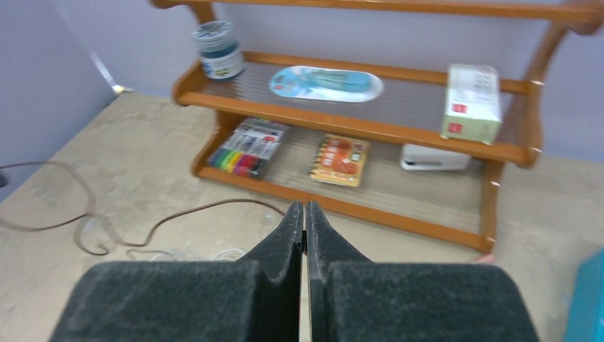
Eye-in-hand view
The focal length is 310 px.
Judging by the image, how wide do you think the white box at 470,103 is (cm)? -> 5.7 centimetres
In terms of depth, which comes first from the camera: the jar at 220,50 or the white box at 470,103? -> the white box
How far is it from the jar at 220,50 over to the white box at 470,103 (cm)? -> 34.9 centimetres
